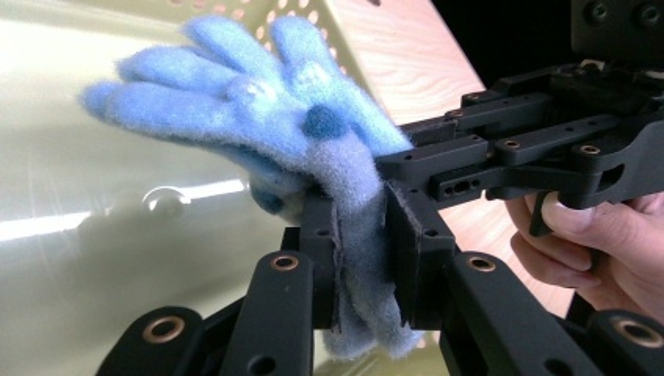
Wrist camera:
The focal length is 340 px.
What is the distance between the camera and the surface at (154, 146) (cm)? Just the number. 19.4
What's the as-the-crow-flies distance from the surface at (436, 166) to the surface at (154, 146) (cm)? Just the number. 15.8
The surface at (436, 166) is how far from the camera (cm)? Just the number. 11.9
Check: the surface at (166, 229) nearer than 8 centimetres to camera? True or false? false
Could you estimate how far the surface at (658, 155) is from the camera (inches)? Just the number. 4.8
